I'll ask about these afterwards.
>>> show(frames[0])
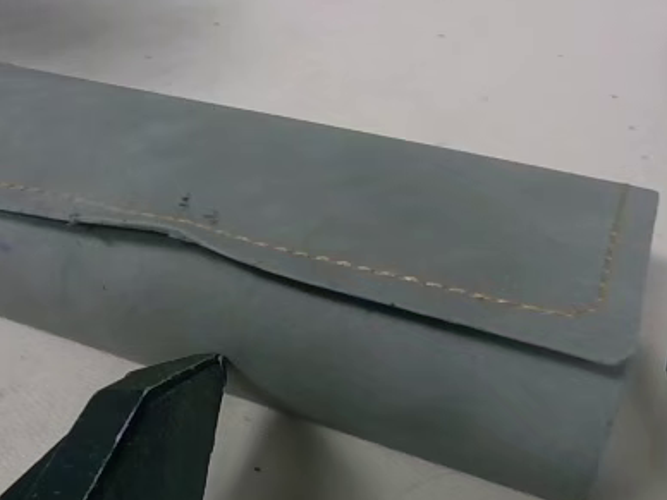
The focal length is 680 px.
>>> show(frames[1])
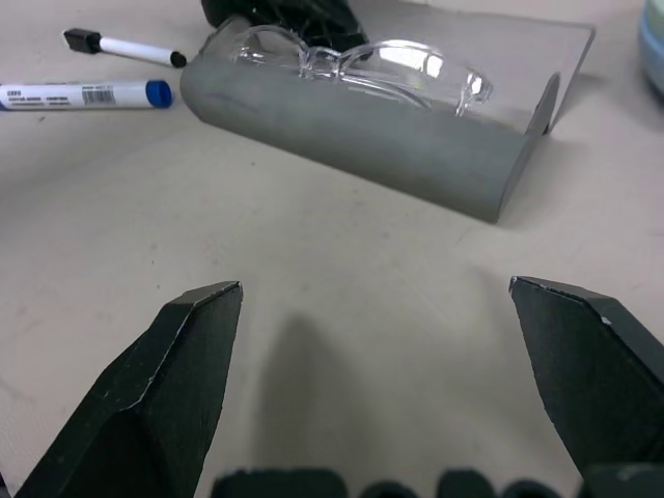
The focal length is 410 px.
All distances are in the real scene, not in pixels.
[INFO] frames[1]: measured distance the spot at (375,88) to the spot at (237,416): 12.8 centimeters
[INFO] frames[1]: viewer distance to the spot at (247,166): 17.5 centimeters
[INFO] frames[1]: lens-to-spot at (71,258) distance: 14.6 centimeters
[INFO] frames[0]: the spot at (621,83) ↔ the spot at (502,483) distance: 13.4 centimeters
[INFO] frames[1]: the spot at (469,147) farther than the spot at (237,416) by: 2.8 centimeters
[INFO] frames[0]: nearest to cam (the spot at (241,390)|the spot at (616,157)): the spot at (241,390)
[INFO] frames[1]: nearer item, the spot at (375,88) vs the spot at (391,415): the spot at (391,415)
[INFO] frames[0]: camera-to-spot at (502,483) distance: 10.4 centimeters
